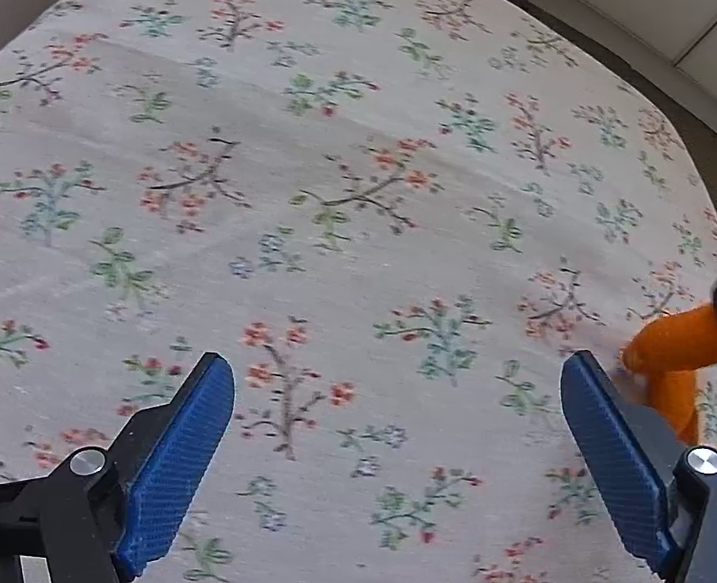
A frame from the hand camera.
more distant of the spot at (441, 216) / the spot at (344, 419) = The spot at (441, 216).
range to the spot at (260, 213) = 236 millimetres.
further back: the spot at (137, 160) or the spot at (240, 568) = The spot at (137, 160).
estimated depth of the spot at (11, 105) = 213 millimetres.
the spot at (84, 265) depth value = 204 millimetres.
line length the spot at (441, 216) to the spot at (84, 265) = 178 millimetres.
range the spot at (240, 568) to the spot at (137, 160) = 191 millimetres.
